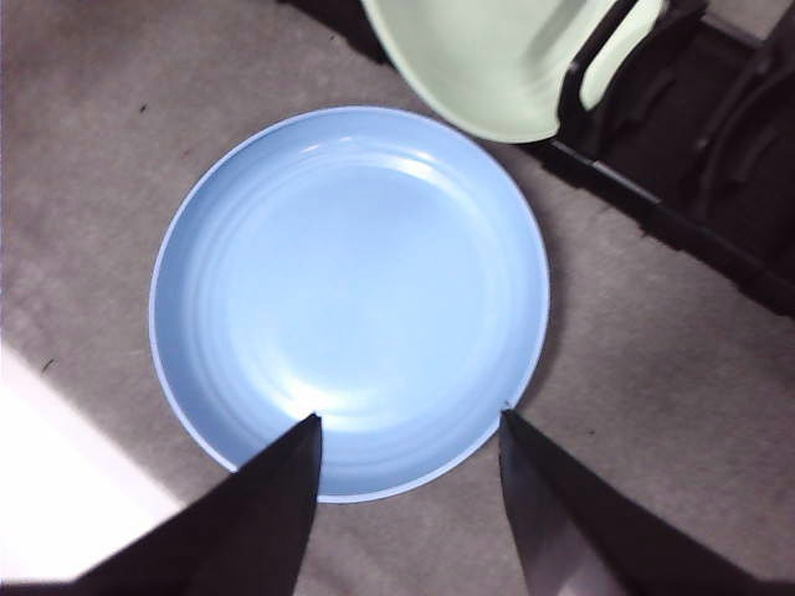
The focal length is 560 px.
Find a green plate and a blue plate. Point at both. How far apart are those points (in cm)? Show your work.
Green plate: at (497, 62), depth ≈ 28.2 cm
Blue plate: at (348, 298), depth ≈ 30.1 cm
Difference across the image ≈ 14.2 cm
Depth difference = 30.1 - 28.2 = 1.9 cm
Straight-line distance = √(difference across the image² + depth difference²) = √(14.2² + 1.9²) = 14.3 cm
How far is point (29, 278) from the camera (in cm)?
32.4
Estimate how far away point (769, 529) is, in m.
0.260
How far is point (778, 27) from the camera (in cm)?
26.5
